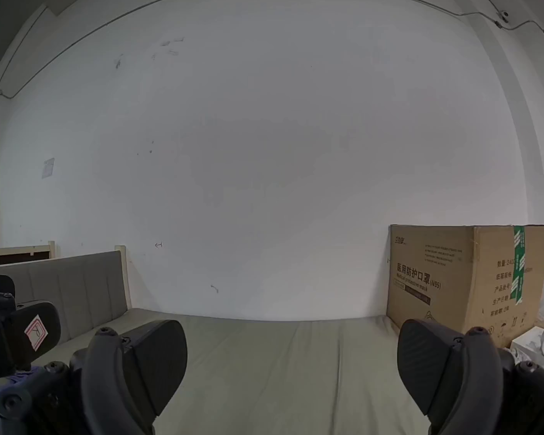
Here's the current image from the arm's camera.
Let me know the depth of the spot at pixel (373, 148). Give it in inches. 41.8 in
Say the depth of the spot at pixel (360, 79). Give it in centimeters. 107.6 cm
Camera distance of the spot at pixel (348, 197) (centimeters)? 107.2 cm
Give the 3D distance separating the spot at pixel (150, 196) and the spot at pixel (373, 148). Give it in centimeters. 128.5 cm
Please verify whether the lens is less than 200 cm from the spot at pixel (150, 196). yes
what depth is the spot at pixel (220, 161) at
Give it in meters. 1.140 m
